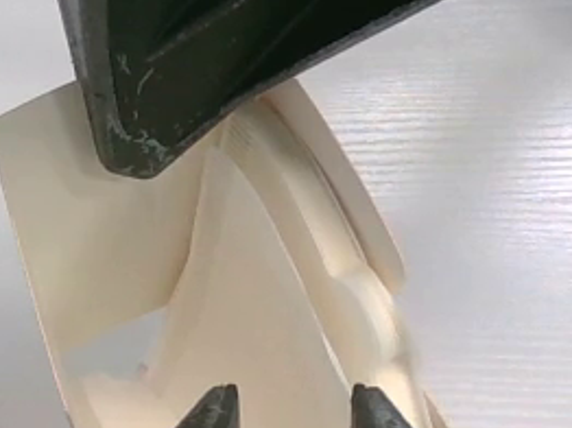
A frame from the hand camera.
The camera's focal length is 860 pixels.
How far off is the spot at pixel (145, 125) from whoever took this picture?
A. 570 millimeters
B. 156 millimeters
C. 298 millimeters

B. 156 millimeters

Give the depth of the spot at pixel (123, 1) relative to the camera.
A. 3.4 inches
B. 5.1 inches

B. 5.1 inches

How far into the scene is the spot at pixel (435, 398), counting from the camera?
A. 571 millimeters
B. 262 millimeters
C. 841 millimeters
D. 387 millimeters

D. 387 millimeters

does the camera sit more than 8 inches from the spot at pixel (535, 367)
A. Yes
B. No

A. Yes

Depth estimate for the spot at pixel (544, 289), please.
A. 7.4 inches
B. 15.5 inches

B. 15.5 inches

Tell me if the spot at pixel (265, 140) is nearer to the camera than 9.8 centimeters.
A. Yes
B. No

B. No

